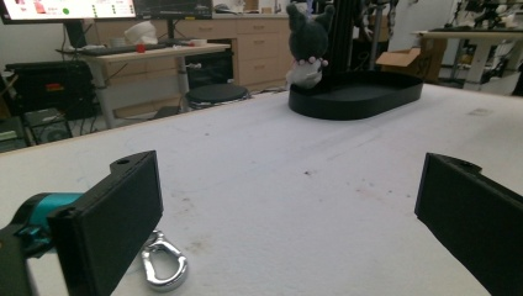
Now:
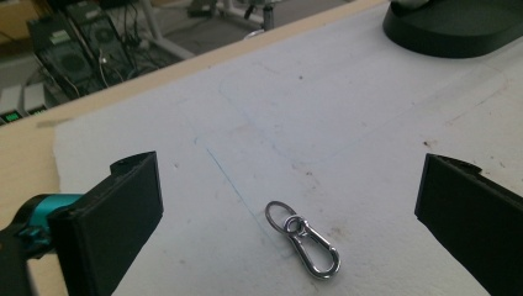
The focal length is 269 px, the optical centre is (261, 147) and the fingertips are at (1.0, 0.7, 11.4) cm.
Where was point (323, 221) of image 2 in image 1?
[186, 237]
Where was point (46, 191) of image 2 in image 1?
out of view
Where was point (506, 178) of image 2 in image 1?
[374, 193]
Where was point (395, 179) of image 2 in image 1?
[271, 200]
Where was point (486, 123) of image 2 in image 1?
[361, 158]
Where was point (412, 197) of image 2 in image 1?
[284, 212]
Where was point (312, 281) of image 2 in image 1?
[150, 294]
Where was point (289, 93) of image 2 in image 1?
[191, 144]
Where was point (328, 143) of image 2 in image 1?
[215, 176]
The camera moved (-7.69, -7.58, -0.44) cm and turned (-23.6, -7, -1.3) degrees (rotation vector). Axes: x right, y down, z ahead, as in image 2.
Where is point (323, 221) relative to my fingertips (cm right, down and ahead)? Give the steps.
Same point in image 1: (186, 237)
Lens distortion: small
Without the rotation = (186, 237) rotated by (23.6, 7, 1.3) degrees = (223, 121)
Disparity in x = 223 - 323 = -100 px
Pixels from centre = 223 - 261 = -38 px
Depth = (focal length × move right - pixels from centre × move ahead) / disparity = (269 × (-7.69) - (-38) × (-0.44)) / (-100) = (-2068.61 - 16.72) / (-100) = -2085.33 / (-100) = 20.9 cm
Right of the camera = (x - centre x) × depth / focal length = (323 - 261) × 20.9 / 269 = 4.8 cm
Down from the camera = (y - centre y) × depth / focal length = (221 - 147) × 20.9 / 269 = 5.7 cm
Offset = (right, down, depth) - fingertips = (4.8, 5.7, 20.9) - (1.0, 0.7, 11.4) = (3.8, 5.0, 9.5) cm
Between the fingers? no
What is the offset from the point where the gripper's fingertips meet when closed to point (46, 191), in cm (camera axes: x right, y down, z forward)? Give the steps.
Same point in image 1: out of view, so can't triangulate
Depth by eye ≈ 25.2 cm
Right of the camera ≈ -20.5 cm
Down from the camera ≈ 4.2 cm
Offset = (right, down, depth) - fingertips = (-20.5, 4.2, 25.2) - (1.0, 0.7, 11.4) = (-21.5, 3.5, 13.8) cm
Between the fingers? no
